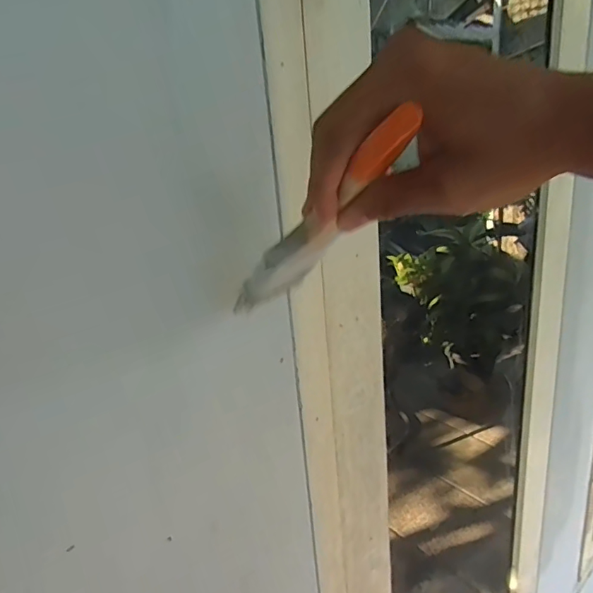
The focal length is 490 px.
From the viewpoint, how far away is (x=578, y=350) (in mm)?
1024

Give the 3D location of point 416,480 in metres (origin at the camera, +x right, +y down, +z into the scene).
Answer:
(0.632, 0.965, 2.585)

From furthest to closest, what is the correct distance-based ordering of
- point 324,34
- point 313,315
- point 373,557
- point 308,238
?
1. point 373,557
2. point 313,315
3. point 324,34
4. point 308,238

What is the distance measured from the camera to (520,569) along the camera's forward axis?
0.974 meters

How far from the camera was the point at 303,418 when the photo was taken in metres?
0.473

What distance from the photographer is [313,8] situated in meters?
0.386

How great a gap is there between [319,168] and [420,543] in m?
2.323

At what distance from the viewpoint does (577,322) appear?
38.50 inches

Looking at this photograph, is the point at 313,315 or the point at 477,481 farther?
the point at 477,481

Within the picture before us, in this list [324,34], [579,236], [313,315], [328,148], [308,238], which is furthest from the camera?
[579,236]

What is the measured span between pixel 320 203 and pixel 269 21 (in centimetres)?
19.9

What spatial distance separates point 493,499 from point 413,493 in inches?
15.05

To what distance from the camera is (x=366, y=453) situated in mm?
555

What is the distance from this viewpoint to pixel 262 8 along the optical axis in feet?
1.176

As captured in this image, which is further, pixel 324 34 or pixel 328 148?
pixel 324 34

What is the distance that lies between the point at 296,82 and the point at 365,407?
33.3 centimetres

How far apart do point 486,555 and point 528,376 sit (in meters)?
1.623

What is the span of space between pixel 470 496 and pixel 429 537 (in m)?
0.342

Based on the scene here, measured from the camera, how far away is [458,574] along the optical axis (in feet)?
6.621

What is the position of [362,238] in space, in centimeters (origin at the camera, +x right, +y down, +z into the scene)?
(6.4, -5.6, 47.8)

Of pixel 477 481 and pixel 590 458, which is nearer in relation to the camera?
pixel 590 458

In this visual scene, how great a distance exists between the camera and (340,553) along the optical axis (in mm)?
560

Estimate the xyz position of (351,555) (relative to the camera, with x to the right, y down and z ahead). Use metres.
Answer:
(0.064, 0.301, 0.573)
